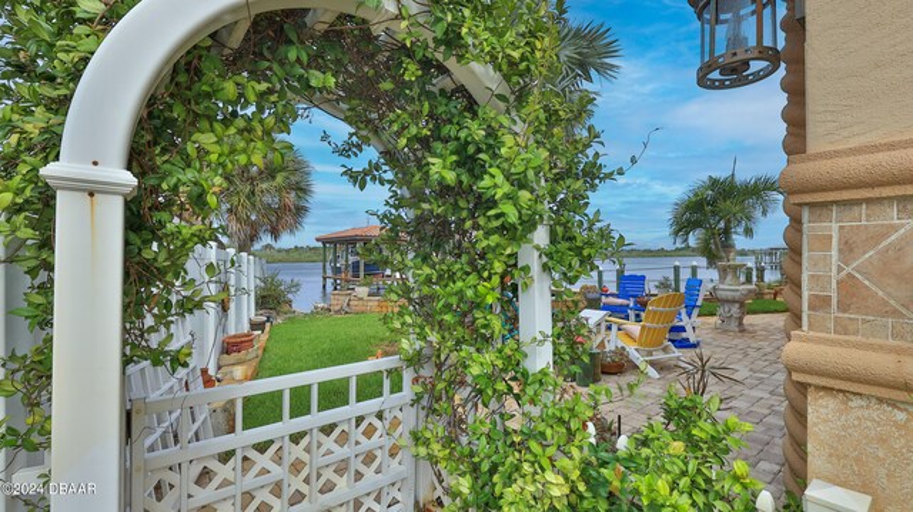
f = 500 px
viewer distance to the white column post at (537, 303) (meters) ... 2.36
